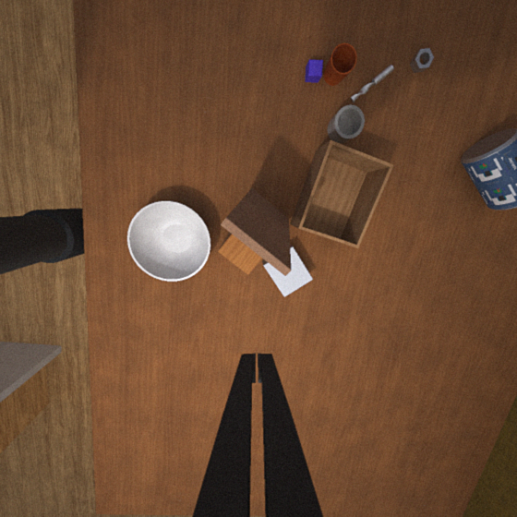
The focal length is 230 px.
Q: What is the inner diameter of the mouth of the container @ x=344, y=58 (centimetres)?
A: 3
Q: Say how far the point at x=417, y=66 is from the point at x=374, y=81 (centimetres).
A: 7
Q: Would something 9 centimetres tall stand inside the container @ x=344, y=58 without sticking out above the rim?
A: No.
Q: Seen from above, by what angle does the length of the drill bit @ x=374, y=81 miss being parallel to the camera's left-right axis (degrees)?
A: 38
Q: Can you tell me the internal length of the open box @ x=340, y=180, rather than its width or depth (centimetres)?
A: 12
